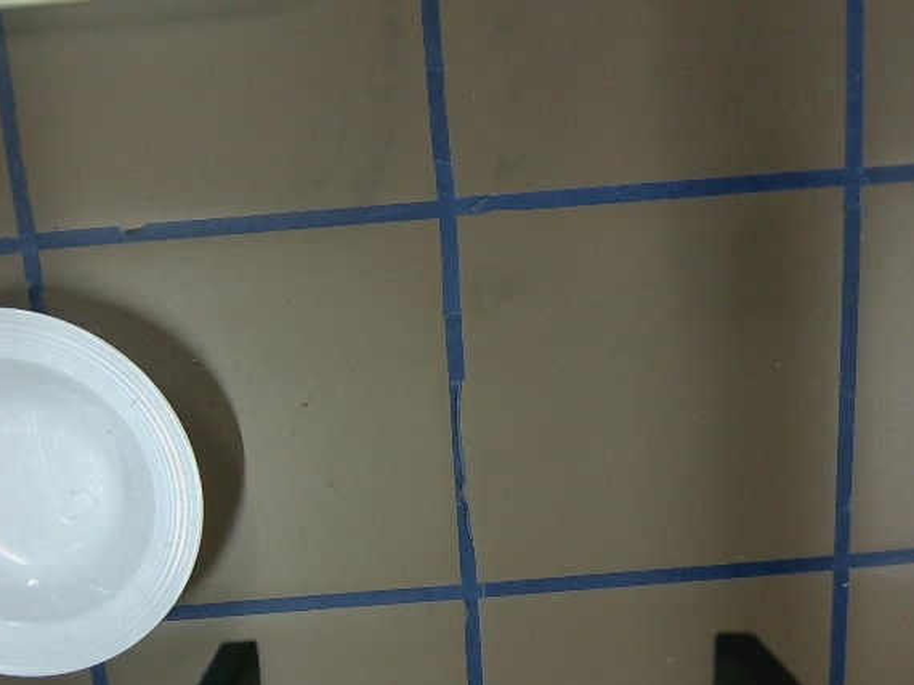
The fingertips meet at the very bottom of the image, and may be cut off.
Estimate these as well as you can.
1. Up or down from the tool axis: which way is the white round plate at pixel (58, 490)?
Down.
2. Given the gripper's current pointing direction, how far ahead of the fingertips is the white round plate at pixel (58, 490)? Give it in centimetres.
~29.2 centimetres.
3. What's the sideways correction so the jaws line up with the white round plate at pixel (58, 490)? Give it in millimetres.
Left 238 millimetres.
